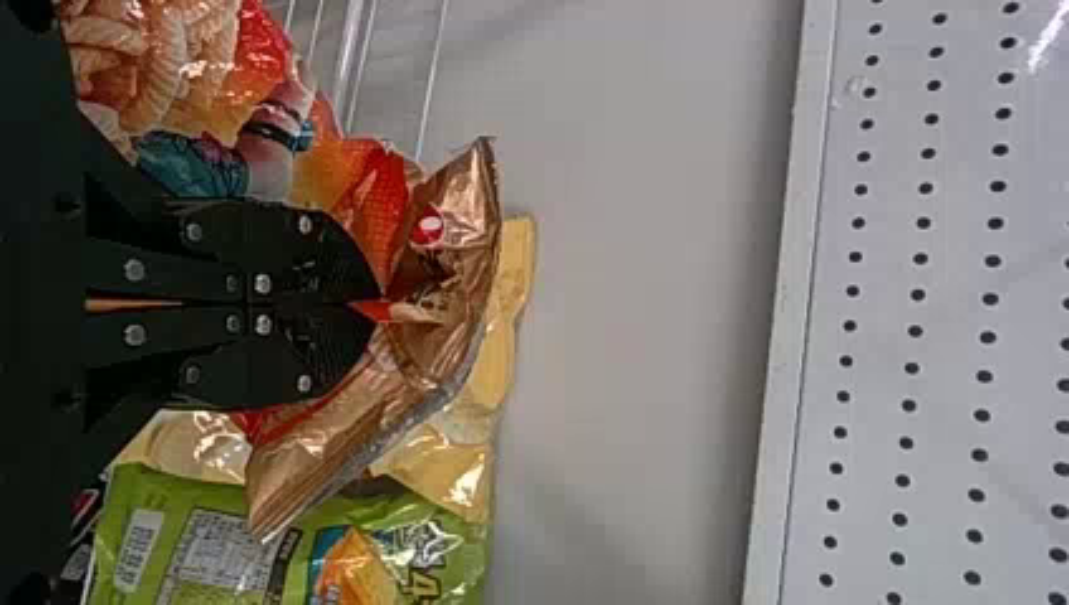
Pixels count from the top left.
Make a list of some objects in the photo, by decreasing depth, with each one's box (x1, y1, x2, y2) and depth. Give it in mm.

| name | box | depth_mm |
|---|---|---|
| yellow snack bag | [116, 217, 537, 524] | 308 |
| green snack bag | [88, 464, 487, 605] | 302 |

